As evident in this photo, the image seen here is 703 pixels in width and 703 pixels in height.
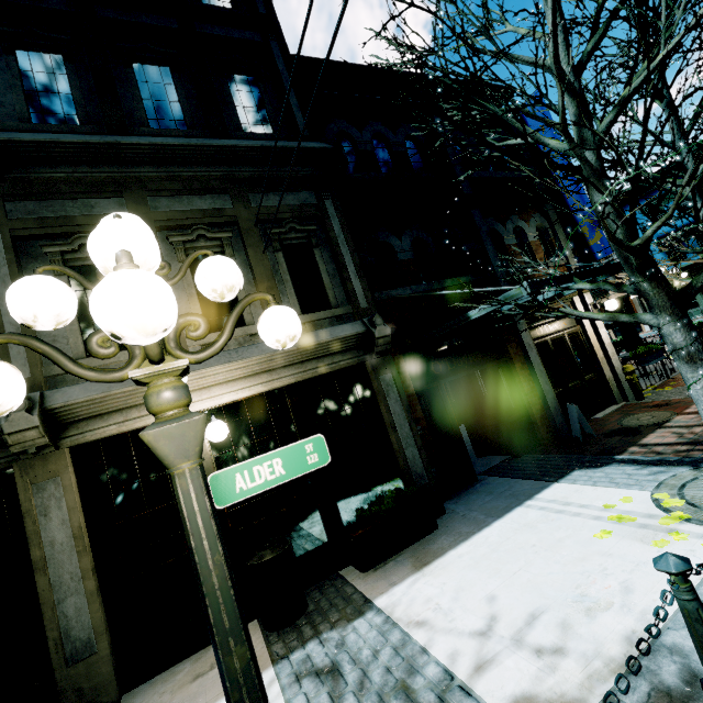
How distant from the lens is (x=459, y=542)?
509 centimetres

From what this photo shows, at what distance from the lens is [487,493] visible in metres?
6.50

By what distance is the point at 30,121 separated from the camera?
533 centimetres

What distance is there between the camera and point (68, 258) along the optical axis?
5.04 metres

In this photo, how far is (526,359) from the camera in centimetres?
852

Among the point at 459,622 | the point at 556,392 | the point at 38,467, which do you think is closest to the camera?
the point at 459,622

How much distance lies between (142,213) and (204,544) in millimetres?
5590

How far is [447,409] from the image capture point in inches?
295

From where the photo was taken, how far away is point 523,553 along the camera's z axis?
14.2 ft

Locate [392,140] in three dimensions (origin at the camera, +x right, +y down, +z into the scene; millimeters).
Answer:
(1013, -5198, 8641)

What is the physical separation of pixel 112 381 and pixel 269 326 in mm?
760

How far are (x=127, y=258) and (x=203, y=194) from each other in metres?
5.68

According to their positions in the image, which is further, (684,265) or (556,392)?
(684,265)

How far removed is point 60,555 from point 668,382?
46.3 ft

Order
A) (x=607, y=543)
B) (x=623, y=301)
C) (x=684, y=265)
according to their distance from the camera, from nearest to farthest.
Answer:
(x=607, y=543), (x=684, y=265), (x=623, y=301)

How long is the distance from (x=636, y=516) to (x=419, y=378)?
13.3 ft

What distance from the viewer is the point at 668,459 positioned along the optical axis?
216 inches

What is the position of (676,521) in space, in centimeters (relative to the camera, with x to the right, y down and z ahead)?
(360, 188, 389)

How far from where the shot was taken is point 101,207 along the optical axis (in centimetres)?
533

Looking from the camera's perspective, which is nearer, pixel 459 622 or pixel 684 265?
pixel 459 622

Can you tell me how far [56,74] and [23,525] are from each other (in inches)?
269

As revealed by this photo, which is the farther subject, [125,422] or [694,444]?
[694,444]

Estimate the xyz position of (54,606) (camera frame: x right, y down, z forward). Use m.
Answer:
(-3.40, 2.93, 4.03)
